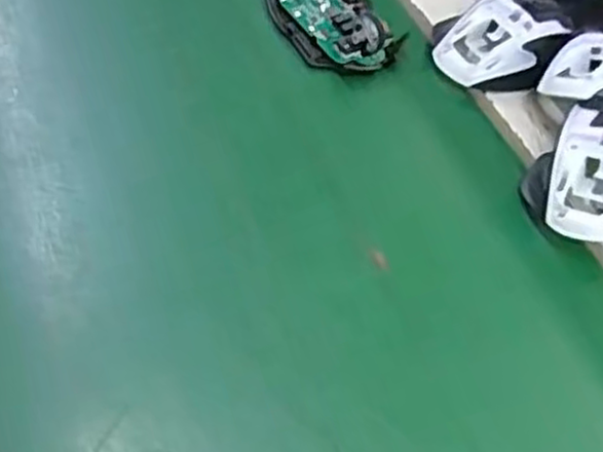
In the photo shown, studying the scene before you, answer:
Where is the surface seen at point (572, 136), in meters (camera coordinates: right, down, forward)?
(0.151, -0.053, 0.462)

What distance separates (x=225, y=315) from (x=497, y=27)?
0.283 m

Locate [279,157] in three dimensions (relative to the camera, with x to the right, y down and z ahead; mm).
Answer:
(-15, -41, 441)

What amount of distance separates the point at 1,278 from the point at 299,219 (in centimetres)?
17.4

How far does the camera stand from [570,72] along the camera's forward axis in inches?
19.62

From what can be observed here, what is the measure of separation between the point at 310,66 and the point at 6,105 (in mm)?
212

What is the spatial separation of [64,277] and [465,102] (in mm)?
308

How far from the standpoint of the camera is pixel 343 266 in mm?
427

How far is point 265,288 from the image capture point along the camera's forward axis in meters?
0.403

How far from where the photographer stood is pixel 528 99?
1.730 feet

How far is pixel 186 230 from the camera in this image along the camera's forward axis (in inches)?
16.12

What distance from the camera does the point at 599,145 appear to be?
45.7cm

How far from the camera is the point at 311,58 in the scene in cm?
52.1

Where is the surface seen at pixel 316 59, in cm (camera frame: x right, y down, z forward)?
(0.8, -11.8, 52.2)

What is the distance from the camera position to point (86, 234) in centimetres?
40.6

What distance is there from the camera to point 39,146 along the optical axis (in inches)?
17.22
